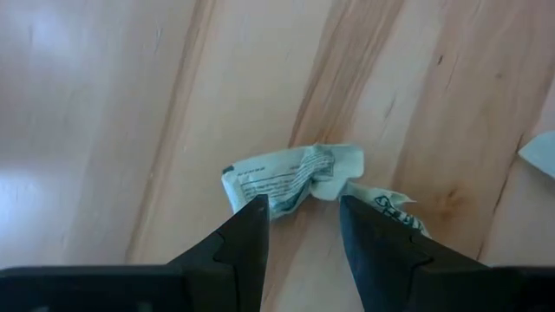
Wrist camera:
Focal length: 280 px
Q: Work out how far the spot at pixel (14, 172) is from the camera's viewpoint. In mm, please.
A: 134 millimeters from the camera.
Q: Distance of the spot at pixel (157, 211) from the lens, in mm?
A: 125 millimeters, roughly.
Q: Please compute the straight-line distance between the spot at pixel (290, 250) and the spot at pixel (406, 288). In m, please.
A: approx 0.061 meters
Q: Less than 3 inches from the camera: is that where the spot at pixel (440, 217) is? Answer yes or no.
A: No.
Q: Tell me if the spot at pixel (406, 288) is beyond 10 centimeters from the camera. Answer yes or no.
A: No.
